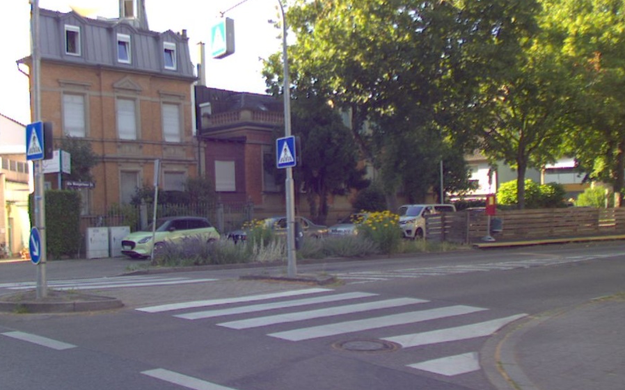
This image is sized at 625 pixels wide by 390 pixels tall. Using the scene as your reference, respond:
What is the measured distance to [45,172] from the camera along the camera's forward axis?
979 inches

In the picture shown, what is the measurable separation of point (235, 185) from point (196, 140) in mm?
3321

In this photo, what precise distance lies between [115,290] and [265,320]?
5238 millimetres

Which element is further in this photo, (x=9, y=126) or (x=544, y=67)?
(x=9, y=126)

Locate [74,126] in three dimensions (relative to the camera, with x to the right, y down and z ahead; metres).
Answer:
(-10.18, -2.87, 28.77)

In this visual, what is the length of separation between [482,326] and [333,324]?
76.0 inches

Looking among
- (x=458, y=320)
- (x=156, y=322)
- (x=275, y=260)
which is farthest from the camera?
(x=275, y=260)

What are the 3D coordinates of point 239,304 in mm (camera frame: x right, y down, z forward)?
(-1192, 1717, 11052)

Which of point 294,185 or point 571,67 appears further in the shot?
point 294,185

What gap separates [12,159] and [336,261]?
47.6 meters

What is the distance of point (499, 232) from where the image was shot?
27341 mm

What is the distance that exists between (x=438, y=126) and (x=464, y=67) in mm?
7218

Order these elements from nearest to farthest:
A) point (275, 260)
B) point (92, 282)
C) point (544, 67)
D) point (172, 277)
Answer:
point (92, 282)
point (172, 277)
point (275, 260)
point (544, 67)

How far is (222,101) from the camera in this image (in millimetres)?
41377

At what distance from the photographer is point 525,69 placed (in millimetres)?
27686

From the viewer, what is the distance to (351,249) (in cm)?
2173

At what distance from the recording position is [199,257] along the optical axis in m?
19.2

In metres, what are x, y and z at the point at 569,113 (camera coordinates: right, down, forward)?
(10.16, -3.13, 29.39)

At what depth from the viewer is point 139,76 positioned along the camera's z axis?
31.2 meters

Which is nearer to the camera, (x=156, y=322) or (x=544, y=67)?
(x=156, y=322)

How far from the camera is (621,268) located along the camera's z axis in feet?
58.0

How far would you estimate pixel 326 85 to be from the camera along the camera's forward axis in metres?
25.7

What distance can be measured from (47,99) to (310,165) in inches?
512
